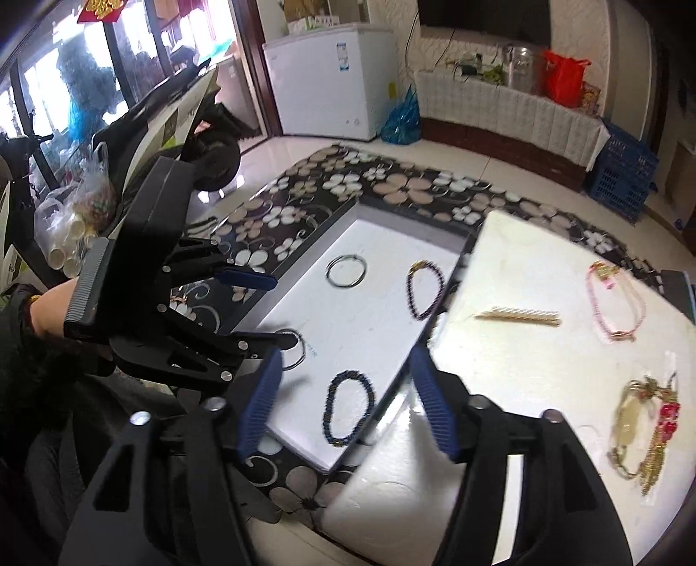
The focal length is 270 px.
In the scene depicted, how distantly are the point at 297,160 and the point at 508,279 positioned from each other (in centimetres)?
167.2

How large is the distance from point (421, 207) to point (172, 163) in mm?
353

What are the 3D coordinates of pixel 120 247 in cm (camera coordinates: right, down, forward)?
(-9.6, -1.6, 8.4)

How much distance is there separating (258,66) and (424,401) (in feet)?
7.409

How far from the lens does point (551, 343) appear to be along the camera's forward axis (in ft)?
0.447

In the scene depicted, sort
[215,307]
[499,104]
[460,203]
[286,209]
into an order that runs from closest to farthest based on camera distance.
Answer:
1. [215,307]
2. [460,203]
3. [286,209]
4. [499,104]

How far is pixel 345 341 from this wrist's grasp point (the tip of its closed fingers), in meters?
0.136

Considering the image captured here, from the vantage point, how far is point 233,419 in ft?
0.234

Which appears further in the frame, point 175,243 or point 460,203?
point 460,203

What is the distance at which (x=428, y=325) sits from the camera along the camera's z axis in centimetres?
22.7

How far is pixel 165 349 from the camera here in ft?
0.421

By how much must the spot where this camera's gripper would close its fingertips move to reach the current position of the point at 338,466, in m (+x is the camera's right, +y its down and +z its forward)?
(-0.005, 0.105, 0.047)

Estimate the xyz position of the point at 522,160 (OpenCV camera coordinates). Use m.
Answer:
(1.058, -0.746, 1.197)

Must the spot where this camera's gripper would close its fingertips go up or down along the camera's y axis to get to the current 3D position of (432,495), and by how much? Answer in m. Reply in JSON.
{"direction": "down", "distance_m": 0.069}

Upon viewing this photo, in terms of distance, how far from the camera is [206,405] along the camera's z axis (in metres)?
0.072

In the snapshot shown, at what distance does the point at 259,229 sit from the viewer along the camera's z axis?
1.340ft

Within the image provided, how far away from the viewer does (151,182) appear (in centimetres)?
9.8

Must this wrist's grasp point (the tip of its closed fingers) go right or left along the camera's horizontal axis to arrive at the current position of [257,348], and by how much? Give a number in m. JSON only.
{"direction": "left", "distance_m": 0.062}

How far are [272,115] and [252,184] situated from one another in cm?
81.2

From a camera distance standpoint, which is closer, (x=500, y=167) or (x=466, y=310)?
(x=466, y=310)

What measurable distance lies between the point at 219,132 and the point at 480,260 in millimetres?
1529

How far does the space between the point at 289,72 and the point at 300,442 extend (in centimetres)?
202.9

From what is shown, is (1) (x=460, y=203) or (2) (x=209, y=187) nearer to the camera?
(1) (x=460, y=203)

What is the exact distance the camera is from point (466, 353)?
14.6 cm

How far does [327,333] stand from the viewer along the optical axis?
0.273m

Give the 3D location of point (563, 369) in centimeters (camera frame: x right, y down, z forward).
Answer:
(14.1, 5.4, 12.3)

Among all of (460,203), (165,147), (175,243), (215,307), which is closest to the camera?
(175,243)
